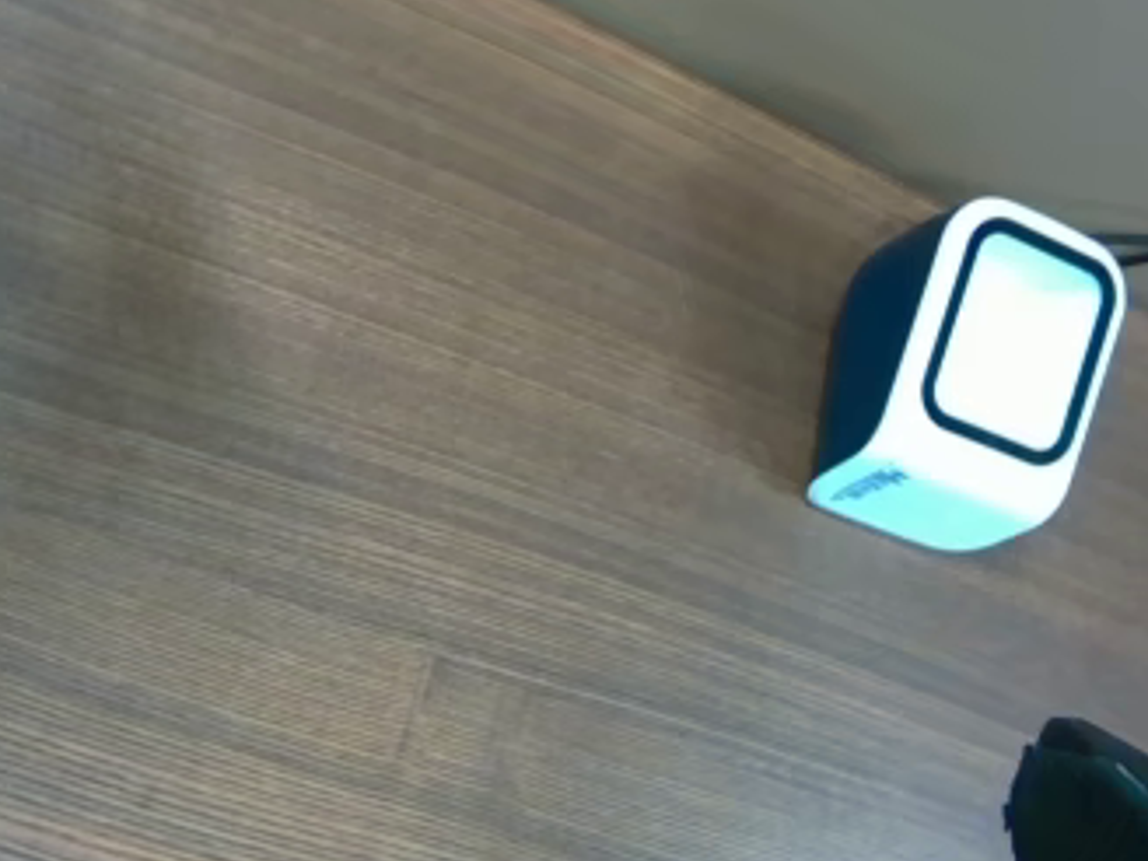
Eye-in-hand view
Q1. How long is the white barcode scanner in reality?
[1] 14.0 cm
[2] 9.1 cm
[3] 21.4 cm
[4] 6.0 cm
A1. 1

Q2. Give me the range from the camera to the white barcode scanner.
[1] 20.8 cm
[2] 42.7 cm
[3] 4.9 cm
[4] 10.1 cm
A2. 2

